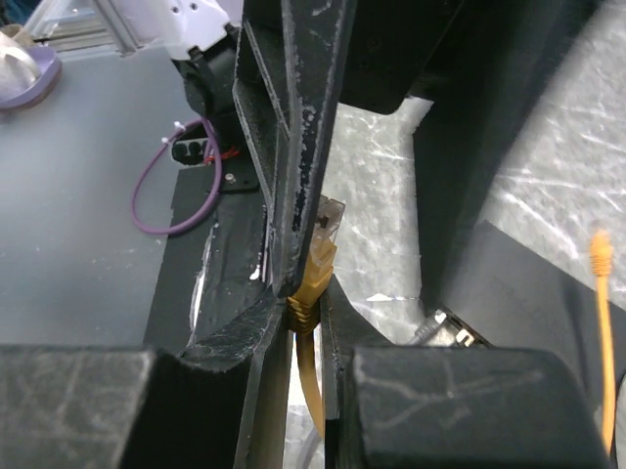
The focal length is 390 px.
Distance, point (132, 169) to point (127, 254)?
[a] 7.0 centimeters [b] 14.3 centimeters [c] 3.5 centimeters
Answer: b
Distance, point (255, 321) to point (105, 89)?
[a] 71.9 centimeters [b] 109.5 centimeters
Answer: a
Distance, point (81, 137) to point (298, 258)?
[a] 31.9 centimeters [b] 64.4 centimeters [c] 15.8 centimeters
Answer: b
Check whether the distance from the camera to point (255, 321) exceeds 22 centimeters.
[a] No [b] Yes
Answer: a
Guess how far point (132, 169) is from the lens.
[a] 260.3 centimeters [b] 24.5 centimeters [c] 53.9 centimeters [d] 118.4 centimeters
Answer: c
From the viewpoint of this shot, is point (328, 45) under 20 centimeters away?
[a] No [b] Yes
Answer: b
